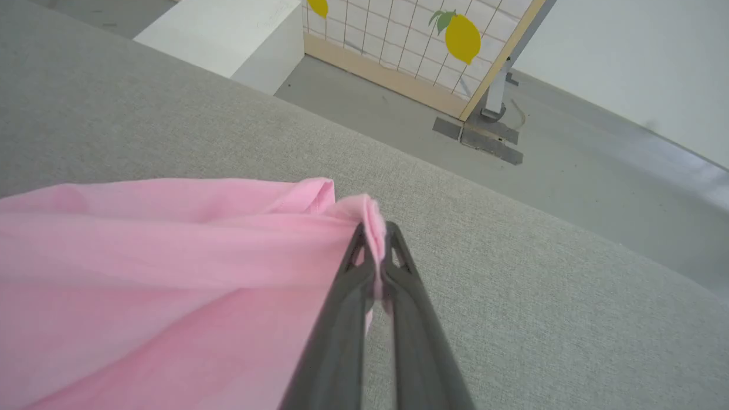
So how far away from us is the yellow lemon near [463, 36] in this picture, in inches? approximately 23.3 inches
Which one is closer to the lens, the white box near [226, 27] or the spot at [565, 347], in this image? the spot at [565, 347]
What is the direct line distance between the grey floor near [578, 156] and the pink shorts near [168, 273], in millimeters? approximately 971 millimeters
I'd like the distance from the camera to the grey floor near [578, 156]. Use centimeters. approximately 79.6 centimeters
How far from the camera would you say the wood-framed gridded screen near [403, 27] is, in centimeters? approximately 62.6 centimeters
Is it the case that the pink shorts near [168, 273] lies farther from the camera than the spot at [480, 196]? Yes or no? no
